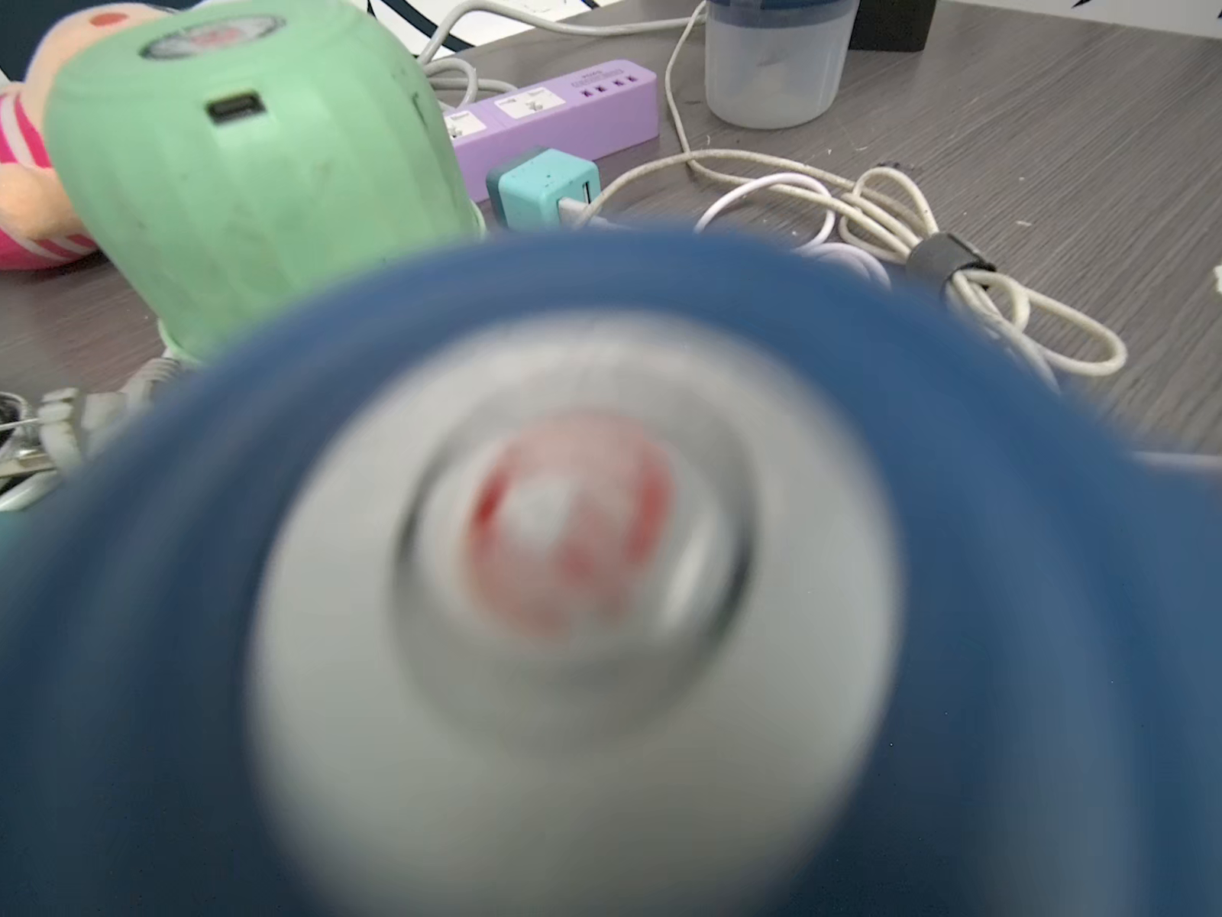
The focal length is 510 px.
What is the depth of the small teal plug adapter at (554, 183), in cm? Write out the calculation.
Actual size ≈ 5.3 cm
Opposite edges: (494, 212), (595, 164)
Apparent size = √((595 - 494)² + (212 - 164)²) = 112 px
Distance from the camera = focal length · actual size / apparent size = 510 · 5.3 / 112 = 24.1 cm
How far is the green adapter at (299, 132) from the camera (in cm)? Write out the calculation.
Actual size ≈ 7.9 cm
Opposite edges: (87, 230), (424, 75)
Apparent size = √((424 - 87)² + (230 - 75)²) = 371 px
Distance from the camera = focal length · actual size / apparent size = 510 · 7.9 / 371 = 10.9 cm
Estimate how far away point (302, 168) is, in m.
0.105
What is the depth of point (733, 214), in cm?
25.9
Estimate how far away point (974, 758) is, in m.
0.116
